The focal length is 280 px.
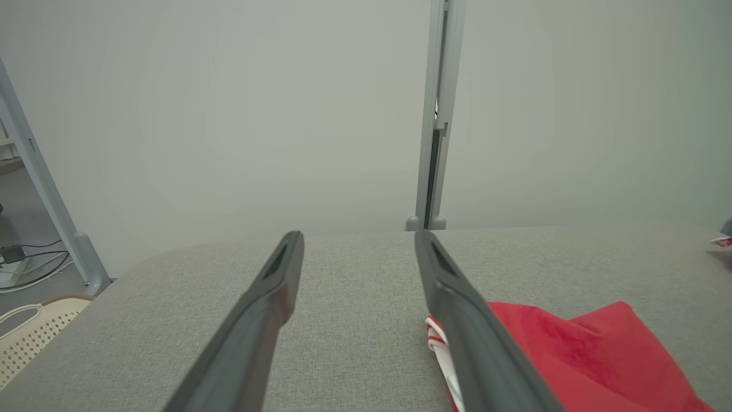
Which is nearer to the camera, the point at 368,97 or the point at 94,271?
the point at 368,97

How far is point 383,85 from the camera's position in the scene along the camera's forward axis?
66.7 cm

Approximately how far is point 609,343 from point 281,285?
0.934 ft

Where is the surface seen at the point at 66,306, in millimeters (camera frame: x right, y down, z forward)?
(-786, 231, 688)

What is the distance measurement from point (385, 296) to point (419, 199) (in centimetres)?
51.5

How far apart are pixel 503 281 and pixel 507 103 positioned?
0.530 metres

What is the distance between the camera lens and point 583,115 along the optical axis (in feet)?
2.314

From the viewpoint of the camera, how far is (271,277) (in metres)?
0.076

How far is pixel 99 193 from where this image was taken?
0.726 m

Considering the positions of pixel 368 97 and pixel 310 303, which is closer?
pixel 310 303

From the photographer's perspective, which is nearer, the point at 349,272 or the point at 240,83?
the point at 349,272

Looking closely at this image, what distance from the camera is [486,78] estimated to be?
0.661 meters

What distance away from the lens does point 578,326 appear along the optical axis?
0.777ft

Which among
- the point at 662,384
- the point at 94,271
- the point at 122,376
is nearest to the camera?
the point at 662,384

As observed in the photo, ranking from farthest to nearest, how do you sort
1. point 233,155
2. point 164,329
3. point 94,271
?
point 94,271 > point 233,155 > point 164,329

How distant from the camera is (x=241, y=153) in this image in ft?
2.337

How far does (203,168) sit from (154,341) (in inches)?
21.51

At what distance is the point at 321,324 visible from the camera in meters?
0.295

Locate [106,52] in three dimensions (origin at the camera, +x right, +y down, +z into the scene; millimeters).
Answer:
(-577, -367, 587)

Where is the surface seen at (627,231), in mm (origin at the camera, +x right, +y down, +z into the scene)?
(472, 24, 490)

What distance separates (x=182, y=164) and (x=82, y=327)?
19.59 inches

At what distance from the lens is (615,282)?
345mm

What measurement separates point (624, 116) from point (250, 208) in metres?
1.034
